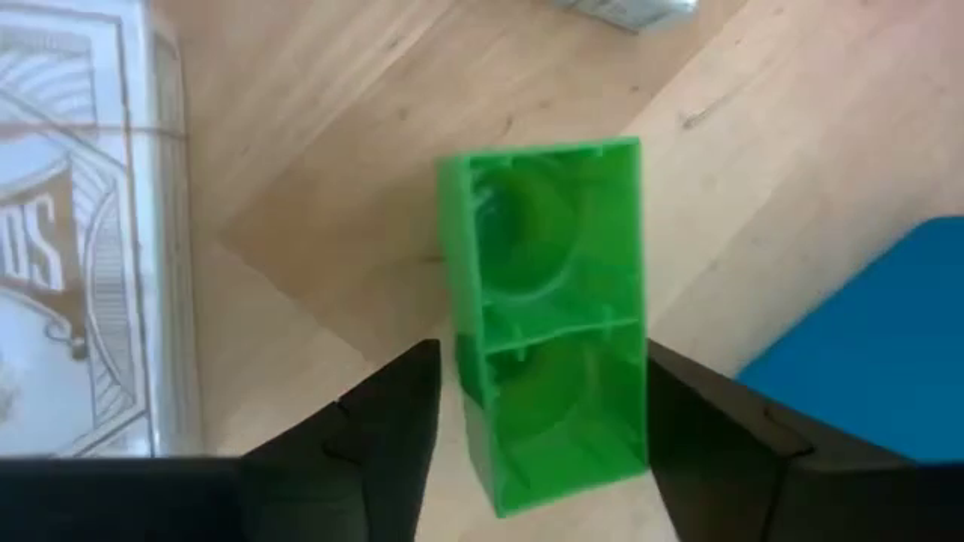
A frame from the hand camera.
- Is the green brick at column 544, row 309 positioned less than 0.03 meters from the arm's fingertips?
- yes
